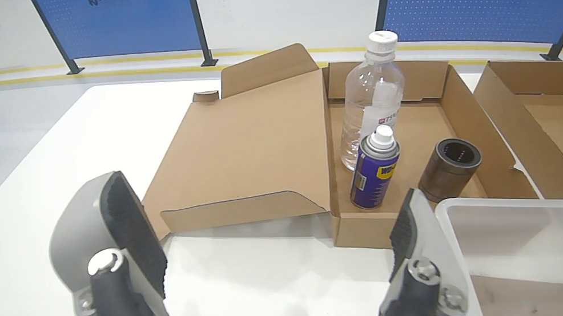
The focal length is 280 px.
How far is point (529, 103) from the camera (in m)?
0.464
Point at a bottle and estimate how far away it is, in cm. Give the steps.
Pixel: (373, 87)
Edge pixels: (346, 98), (400, 102)
Apparent size = √((400 − 346)² + (102 − 98)²) = 54 px
True size ≈ 6.1 cm
Depth = focal length × true size / apparent size = 280 × 6.1 / 54 = 31.6 cm
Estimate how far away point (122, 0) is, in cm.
227.9
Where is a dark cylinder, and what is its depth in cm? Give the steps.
Pixel: (454, 160)
Edge pixels: (430, 158), (467, 183)
Apparent size = √((467 − 430)² + (183 − 158)²) = 45 px
True size ≈ 4.9 cm
Depth = focal length × true size / apparent size = 280 × 4.9 / 45 = 30.5 cm
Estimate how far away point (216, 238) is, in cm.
35.2
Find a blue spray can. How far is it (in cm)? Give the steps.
Pixel: (378, 152)
Edge pixels: (356, 162), (393, 171)
Apparent size = √((393 − 356)² + (171 − 162)²) = 38 px
True size ≈ 4.1 cm
Depth = focal length × true size / apparent size = 280 × 4.1 / 38 = 30.2 cm
